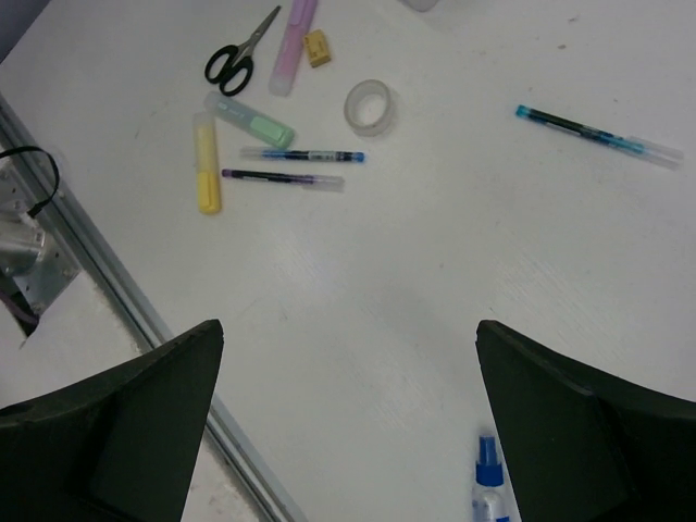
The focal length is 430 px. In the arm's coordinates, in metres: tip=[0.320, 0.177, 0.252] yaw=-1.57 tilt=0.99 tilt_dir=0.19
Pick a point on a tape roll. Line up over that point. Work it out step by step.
Tape roll: at (371, 87)
Spot straight below the gripper: (427, 321)
Offset right in the picture ≈ -0.049 m
Offset up in the picture ≈ 0.235 m
Picture right, in the arm's axes = (cos(yaw), sin(yaw)) = (cos(-1.57), sin(-1.57)) = (0.001, -1.000)
Picture up, in the arm's axes = (-sin(yaw), cos(yaw)) = (1.000, 0.001)
Move = offset right × picture right + offset up × picture up = -0.049 × (0.001, -1.000) + 0.235 × (1.000, 0.001) = (0.235, 0.049) m
New position = tip + move = (0.320, 0.177) + (0.235, 0.049) = (0.555, 0.226) m
Length of the move = √(0.235² + 0.049²) = 0.240 m
Lined up to begin with (within 0.02 m)? 0.240 ≥ 0.02, so no
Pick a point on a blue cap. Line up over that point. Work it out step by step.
Blue cap: at (489, 468)
Spot straight below the gripper: (427, 321)
Offset right in the picture ≈ 0.050 m
Offset up in the picture ≈ -0.123 m
Picture right, in the arm's axes = (cos(yaw), sin(yaw)) = (cos(-1.57), sin(-1.57)) = (0.001, -1.000)
Picture up, in the arm's axes = (-sin(yaw), cos(yaw)) = (1.000, 0.001)
Move = offset right × picture right + offset up × picture up = 0.050 × (0.001, -1.000) + (-0.123) × (1.000, 0.001) = (-0.123, -0.050) m
New position = tip + move = (0.320, 0.177) + (-0.123, -0.050) = (0.197, 0.127) m
Length of the move = √((-0.123)² + (-0.050)²) = 0.133 m
Lined up to begin with (within 0.02 m)? 0.133 ≥ 0.02, so no
